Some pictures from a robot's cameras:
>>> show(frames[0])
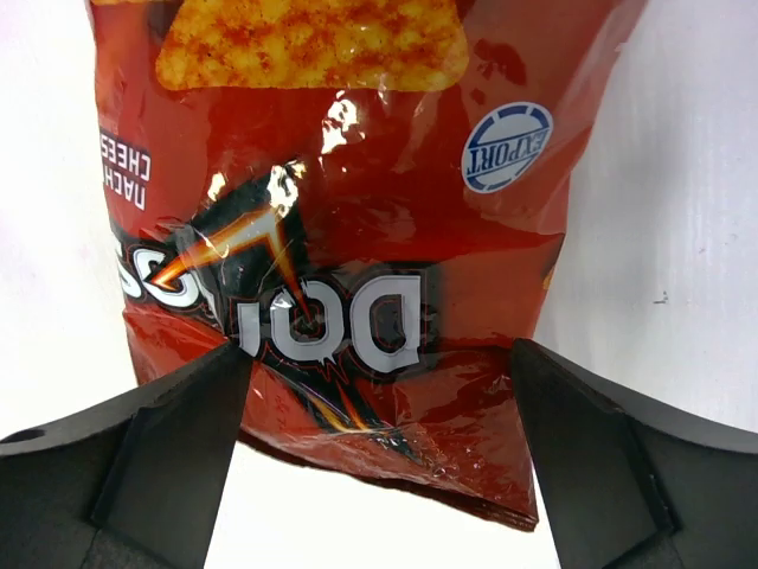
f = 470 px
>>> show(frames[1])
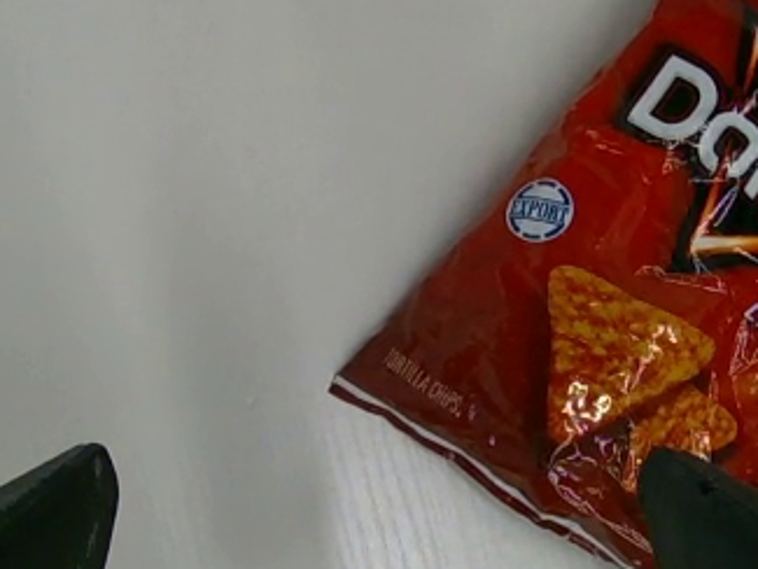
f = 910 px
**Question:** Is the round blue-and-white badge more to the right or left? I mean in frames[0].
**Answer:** Right.

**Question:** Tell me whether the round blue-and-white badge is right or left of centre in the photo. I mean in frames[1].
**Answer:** Right.

